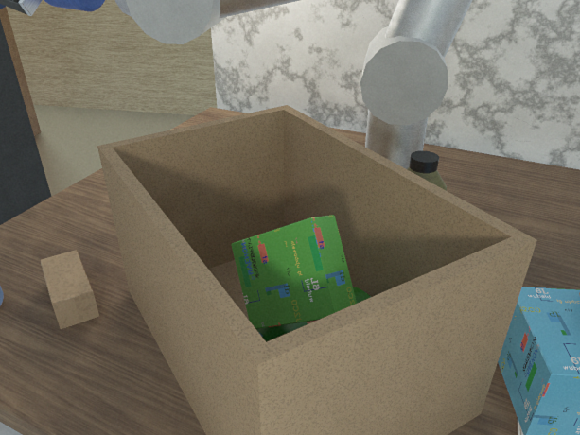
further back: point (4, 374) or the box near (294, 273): Point (4, 374)
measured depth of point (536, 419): 37.3 centimetres
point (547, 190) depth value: 73.8 centimetres
